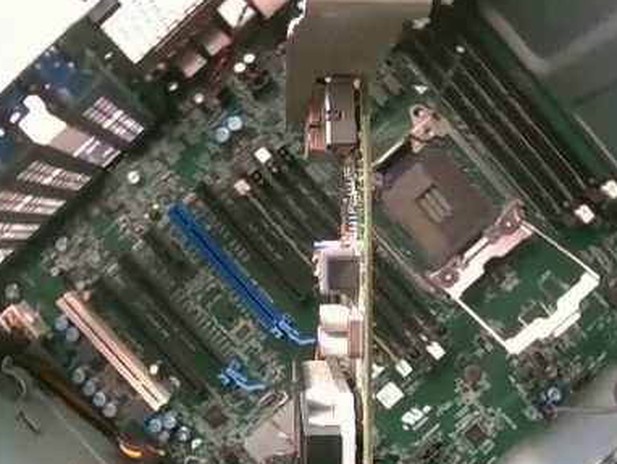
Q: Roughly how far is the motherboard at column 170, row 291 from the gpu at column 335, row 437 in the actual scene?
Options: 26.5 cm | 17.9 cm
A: 26.5 cm
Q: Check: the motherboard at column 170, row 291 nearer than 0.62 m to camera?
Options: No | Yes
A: Yes
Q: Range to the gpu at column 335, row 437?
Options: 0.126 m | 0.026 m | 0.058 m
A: 0.126 m
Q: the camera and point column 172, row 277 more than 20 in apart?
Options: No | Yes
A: No
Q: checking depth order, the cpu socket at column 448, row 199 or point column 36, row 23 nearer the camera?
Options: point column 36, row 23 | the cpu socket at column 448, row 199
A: point column 36, row 23
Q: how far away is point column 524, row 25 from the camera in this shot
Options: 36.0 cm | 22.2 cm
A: 36.0 cm
